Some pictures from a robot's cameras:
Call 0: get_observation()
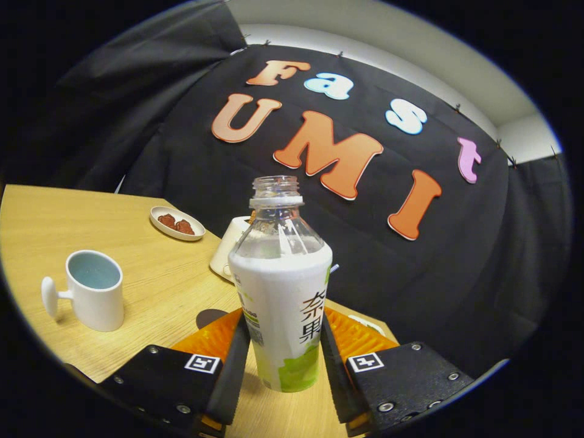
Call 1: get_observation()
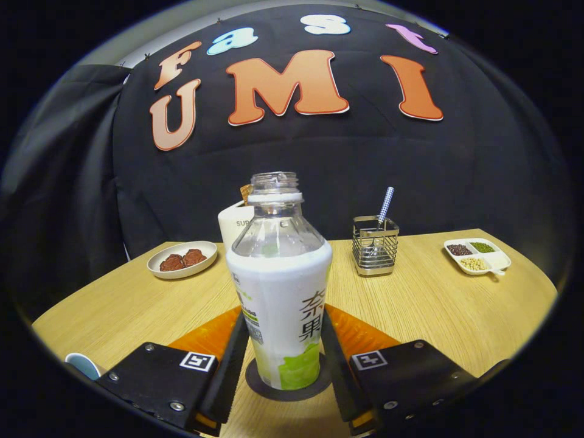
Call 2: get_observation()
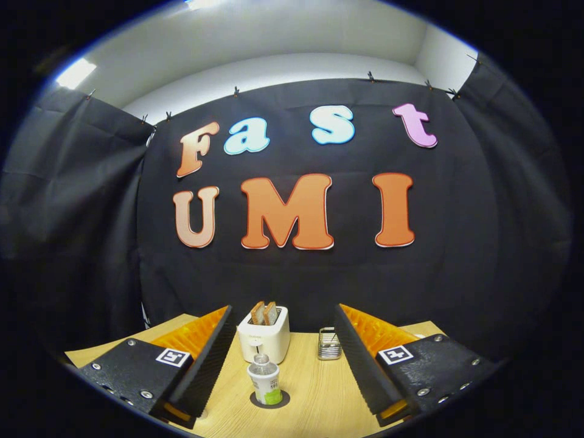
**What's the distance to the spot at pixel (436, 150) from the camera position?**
about 23.1 in

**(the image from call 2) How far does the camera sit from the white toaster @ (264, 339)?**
about 16.1 in

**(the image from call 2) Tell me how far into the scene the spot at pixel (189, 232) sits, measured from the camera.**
about 31.1 in

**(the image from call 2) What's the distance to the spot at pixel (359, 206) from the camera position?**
about 24.9 in

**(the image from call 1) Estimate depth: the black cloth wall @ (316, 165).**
about 18.7 in

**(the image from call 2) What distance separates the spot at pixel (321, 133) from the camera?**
about 27.4 in

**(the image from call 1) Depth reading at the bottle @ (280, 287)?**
about 3.4 in

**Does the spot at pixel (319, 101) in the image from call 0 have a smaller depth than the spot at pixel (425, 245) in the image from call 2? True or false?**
false

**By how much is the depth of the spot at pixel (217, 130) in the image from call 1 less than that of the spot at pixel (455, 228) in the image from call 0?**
4.0 in

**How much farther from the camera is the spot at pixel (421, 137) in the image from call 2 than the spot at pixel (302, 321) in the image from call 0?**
20.1 in

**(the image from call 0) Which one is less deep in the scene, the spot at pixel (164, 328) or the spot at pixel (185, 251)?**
the spot at pixel (164, 328)

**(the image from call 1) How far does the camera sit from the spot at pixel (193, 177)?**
about 22.5 in

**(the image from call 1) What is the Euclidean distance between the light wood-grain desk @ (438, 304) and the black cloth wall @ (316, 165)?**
about 16.7 in

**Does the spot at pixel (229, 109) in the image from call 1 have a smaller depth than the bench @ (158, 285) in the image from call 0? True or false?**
false

